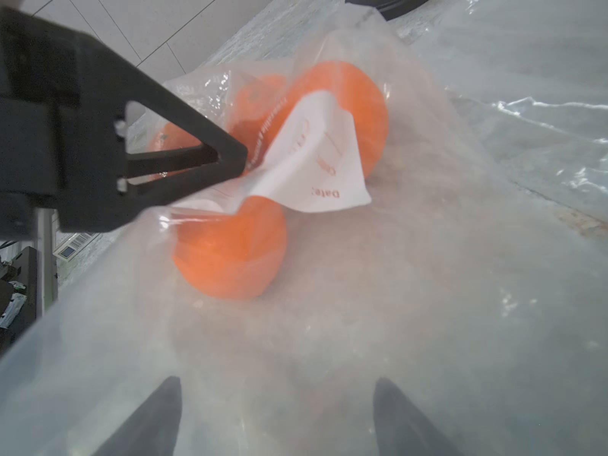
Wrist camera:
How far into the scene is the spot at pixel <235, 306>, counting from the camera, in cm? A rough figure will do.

approximately 18 centimetres

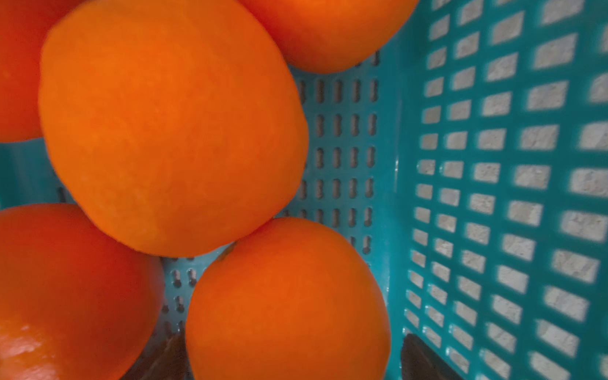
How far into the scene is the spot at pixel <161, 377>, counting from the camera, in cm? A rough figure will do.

approximately 7 centimetres

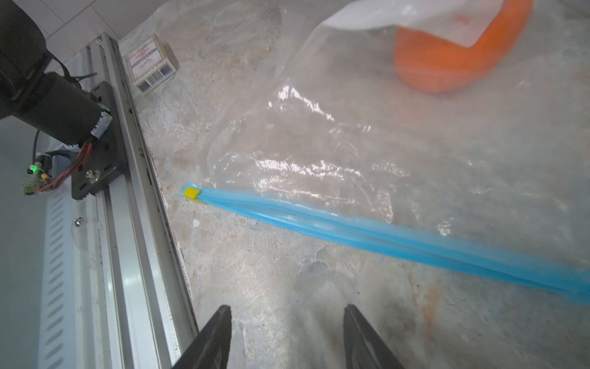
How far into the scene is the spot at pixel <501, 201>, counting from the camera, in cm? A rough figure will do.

approximately 13 centimetres

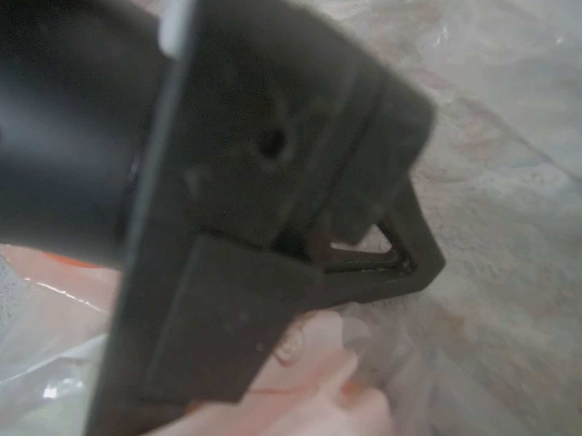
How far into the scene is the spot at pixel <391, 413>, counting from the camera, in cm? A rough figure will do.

approximately 7 centimetres

